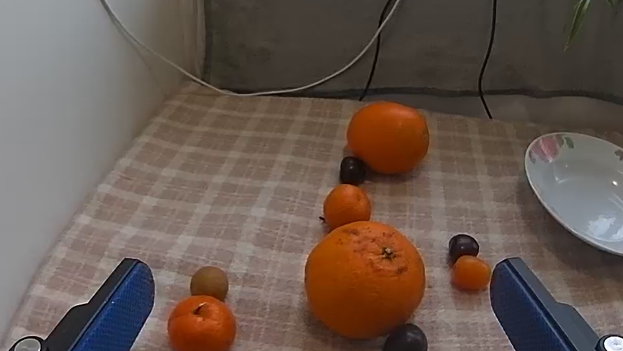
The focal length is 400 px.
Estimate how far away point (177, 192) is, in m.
0.339
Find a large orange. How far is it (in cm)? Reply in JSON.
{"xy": [364, 275], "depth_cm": 21.3}
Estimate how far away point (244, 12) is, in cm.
46.1
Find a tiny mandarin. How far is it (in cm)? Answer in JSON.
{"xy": [470, 275], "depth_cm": 25.4}
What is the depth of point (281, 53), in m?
0.487
